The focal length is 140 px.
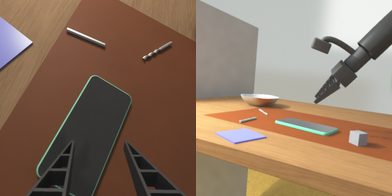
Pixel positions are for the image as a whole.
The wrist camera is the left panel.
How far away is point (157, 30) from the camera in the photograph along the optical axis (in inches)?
11.97

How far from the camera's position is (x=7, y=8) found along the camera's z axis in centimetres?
21.4

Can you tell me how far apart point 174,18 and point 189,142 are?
276 millimetres

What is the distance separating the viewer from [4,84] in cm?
17.9

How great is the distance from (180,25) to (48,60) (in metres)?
0.31

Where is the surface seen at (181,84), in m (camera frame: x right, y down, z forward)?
(0.156, -0.025, 0.277)

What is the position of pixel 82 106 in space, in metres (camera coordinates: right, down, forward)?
(-0.024, 0.013, 0.195)

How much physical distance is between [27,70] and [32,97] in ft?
0.14

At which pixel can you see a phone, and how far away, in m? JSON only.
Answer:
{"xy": [89, 134], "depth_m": 0.186}

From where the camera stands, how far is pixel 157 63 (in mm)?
276

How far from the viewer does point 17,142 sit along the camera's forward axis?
16.4 centimetres

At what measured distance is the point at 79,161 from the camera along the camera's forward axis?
17.3cm

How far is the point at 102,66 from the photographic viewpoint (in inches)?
9.27

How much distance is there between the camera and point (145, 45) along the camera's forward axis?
0.28 m
